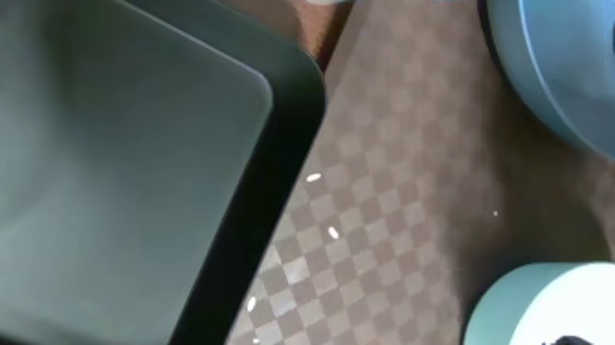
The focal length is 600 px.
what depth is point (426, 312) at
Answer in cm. I'd estimate 34.5cm.
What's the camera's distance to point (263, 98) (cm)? It's 29.3cm away.
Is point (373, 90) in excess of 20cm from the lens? Yes
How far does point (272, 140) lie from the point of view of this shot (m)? About 0.290m.
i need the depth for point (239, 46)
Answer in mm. Its depth is about 274mm.
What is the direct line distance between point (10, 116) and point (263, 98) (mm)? 117mm
